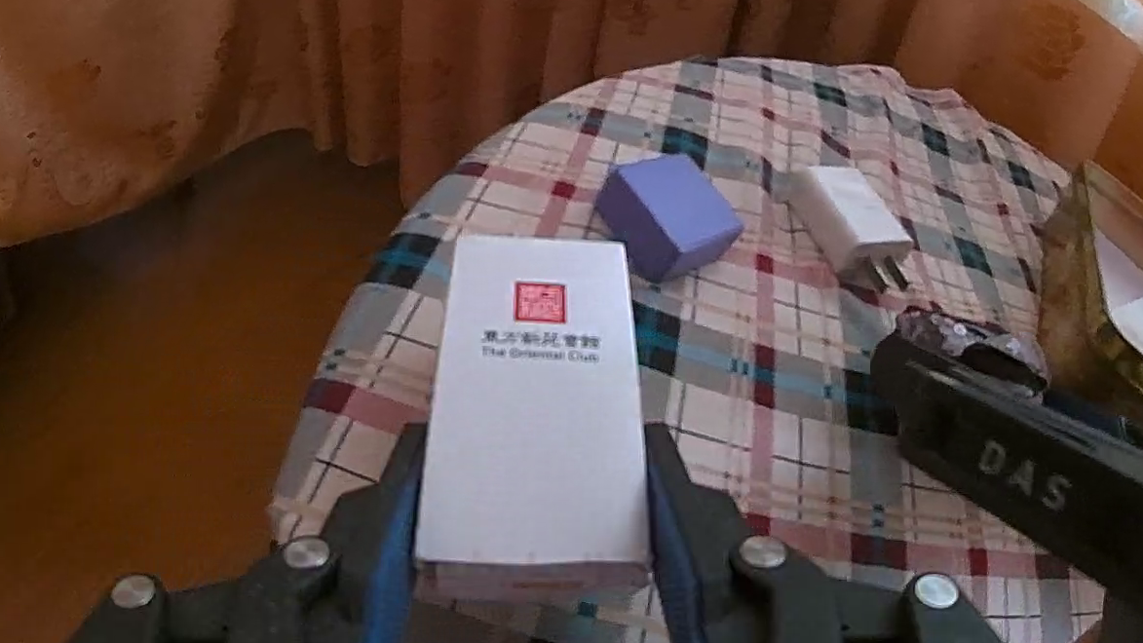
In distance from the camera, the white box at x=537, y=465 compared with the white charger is closer.
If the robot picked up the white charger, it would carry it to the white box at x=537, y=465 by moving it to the left in the frame.
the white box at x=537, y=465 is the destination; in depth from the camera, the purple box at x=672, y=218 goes closer
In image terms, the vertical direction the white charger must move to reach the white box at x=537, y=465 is down.
